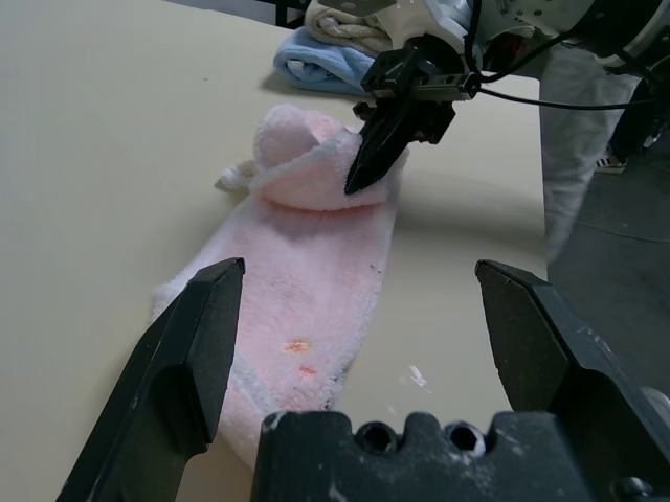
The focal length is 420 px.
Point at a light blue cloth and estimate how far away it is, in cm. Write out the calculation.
Position in the image: (312, 65)
Edges: (315, 89), (333, 46)
Size in the image = √((333 - 315)² + (89 - 46)²) = 47 px
Actual size ≈ 5.5 cm
Distance = focal length · actual size / size in the image = 420 · 5.5 / 47 = 49.1 cm
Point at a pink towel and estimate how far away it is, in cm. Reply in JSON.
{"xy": [312, 243], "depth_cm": 28.9}
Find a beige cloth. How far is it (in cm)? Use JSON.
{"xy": [333, 26], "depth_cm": 49.5}
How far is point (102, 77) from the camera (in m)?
0.493
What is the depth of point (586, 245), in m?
1.567
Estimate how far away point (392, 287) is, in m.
0.276
